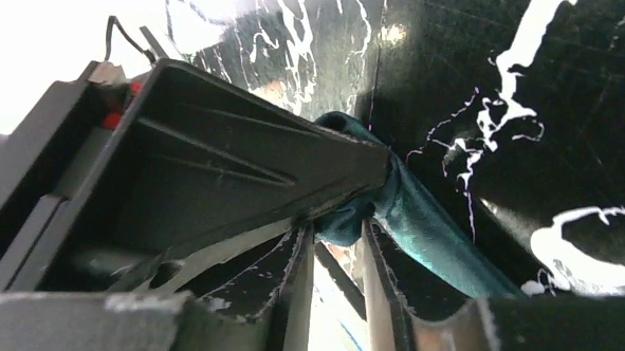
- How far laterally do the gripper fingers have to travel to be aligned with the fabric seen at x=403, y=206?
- Right: 0.9 in.
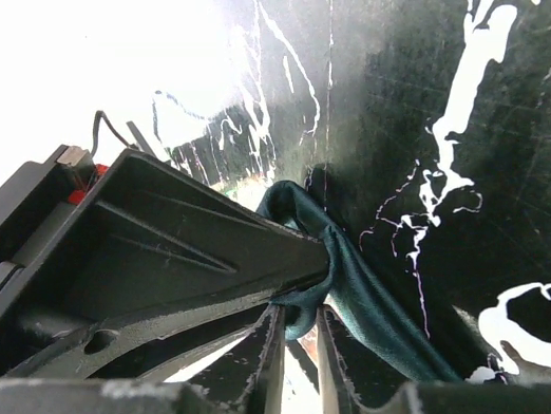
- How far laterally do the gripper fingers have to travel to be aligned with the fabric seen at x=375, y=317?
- Right: 1.0 in.
